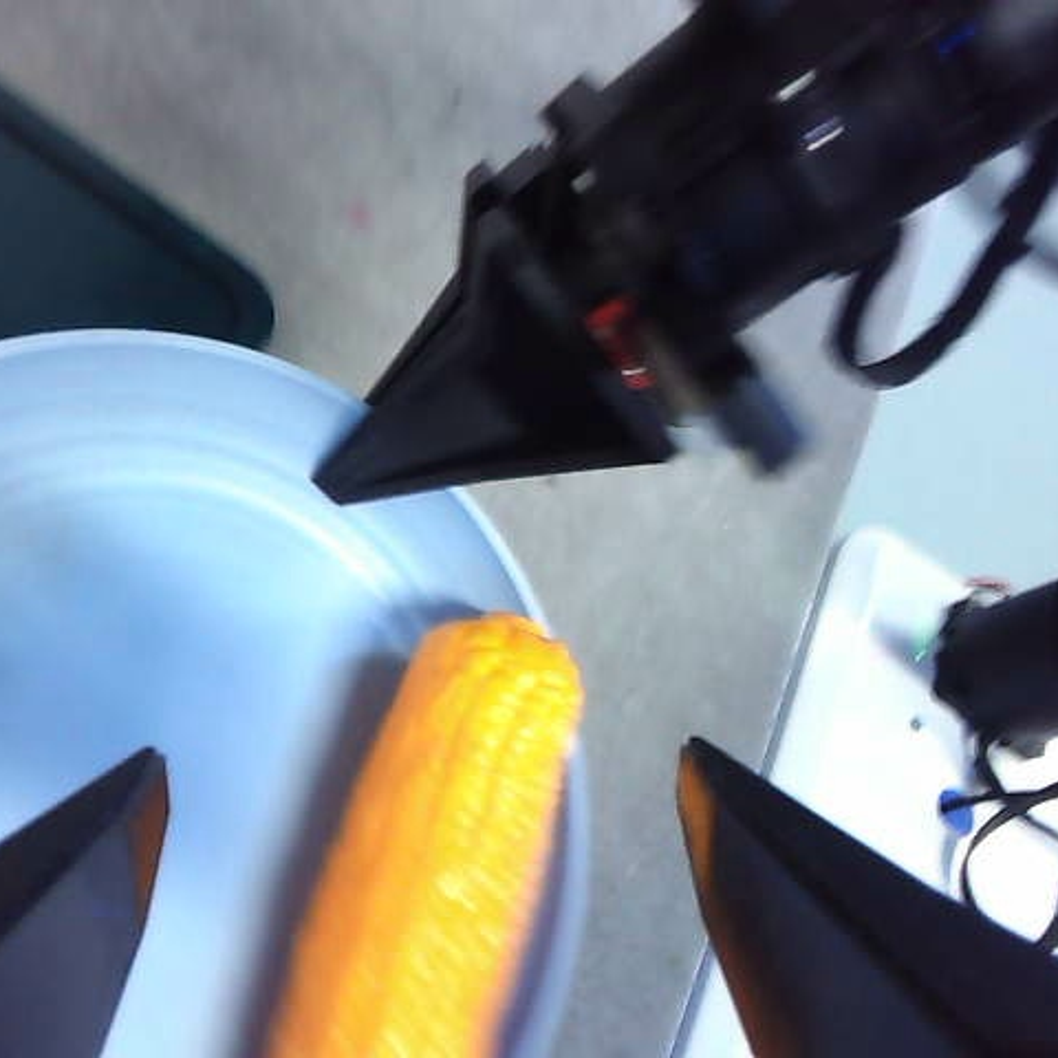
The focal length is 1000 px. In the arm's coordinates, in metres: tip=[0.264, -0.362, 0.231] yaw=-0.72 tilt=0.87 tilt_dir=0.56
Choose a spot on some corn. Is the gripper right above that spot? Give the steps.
Corn: at (417, 924)
Where the gripper would land: (252, 899)
Offset right in the image ≈ 0.029 m
Offset up in the image ≈ -0.008 m
Image right, in the arm's axes = (cos(yaw), sin(yaw)) = (cos(-0.72), sin(-0.72)) = (0.752, -0.659)
Image up, in the arm's axes = (-sin(yaw), cos(yaw)) = (0.659, 0.752)
Move = offset right · image right + offset up · image up = 0.029 · (0.752, -0.659) + (-0.008) · (0.659, 0.752) = (0.017, -0.025) m
Target = tip + move = (0.264, -0.362) + (0.017, -0.025) = (0.281, -0.387) m
Length of the move = √(0.017² + (-0.025)²) = 0.030 m
Lined up (within 0.02 m)? 0.030 ≥ 0.02, so no
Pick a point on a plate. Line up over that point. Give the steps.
Plate: at (49, 556)
Where the gripper would land: (252, 899)
Offset right in the image ≈ -0.057 m
Offset up in the image ≈ 0.071 m
Image right, in the arm's axes = (cos(yaw), sin(yaw)) = (cos(-0.72), sin(-0.72)) = (0.752, -0.659)
Image up, in the arm's axes = (-sin(yaw), cos(yaw)) = (0.659, 0.752)
Move = offset right · image right + offset up · image up = -0.057 · (0.752, -0.659) + 0.071 · (0.659, 0.752) = (0.004, 0.091) m
Target = tip + move = (0.264, -0.362) + (0.004, 0.091) = (0.268, -0.271) m
Length of the move = √(0.004² + 0.091²) = 0.091 m
Lined up before the move (within 0.02 m)? 0.091 ≥ 0.02, so no
